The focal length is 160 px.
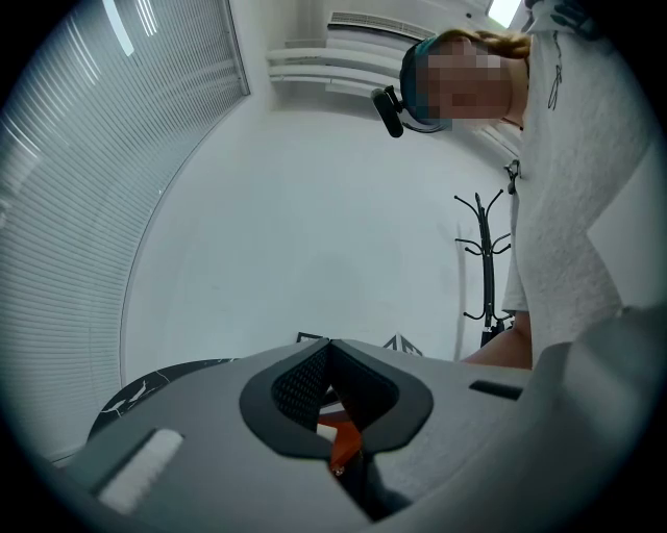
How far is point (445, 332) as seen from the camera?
0.714 metres

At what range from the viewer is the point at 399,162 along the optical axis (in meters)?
1.001

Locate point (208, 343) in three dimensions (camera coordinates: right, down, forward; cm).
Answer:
(-64.6, 41.5, 64.5)

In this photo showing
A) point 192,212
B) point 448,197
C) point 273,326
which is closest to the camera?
point 273,326

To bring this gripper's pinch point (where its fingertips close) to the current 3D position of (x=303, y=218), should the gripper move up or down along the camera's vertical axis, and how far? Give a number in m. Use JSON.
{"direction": "up", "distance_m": 0.307}

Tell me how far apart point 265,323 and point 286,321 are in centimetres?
10.4

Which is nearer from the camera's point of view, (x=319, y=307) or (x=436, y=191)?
(x=319, y=307)

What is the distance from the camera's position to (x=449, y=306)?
75.1cm

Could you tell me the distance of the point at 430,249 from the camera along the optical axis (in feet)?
2.730

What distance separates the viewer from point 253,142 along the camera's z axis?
1.005m

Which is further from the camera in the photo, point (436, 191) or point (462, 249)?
point (436, 191)

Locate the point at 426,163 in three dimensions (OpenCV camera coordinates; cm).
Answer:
(75.5, -80.6, 102.8)

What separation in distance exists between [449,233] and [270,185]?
1.182 metres

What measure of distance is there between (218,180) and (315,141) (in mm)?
769

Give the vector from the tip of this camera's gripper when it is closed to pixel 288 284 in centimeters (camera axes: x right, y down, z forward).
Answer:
(-22.5, 4.8, 63.5)

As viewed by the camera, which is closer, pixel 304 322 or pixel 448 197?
pixel 304 322

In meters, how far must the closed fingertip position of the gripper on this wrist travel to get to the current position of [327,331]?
0.647

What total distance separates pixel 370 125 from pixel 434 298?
149.7cm

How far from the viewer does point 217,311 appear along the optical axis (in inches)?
27.14

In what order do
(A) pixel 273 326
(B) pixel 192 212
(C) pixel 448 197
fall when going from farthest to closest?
1. (C) pixel 448 197
2. (B) pixel 192 212
3. (A) pixel 273 326

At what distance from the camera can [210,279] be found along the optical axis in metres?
0.727

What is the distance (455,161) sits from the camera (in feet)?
3.560

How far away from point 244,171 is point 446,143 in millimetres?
1893

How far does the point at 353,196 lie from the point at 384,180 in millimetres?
262

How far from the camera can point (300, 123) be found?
108.8 cm

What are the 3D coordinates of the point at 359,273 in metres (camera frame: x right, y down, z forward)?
(0.131, 0.047, 0.775)

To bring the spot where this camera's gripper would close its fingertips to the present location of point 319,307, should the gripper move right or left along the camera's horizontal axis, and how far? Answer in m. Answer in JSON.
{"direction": "left", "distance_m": 0.071}
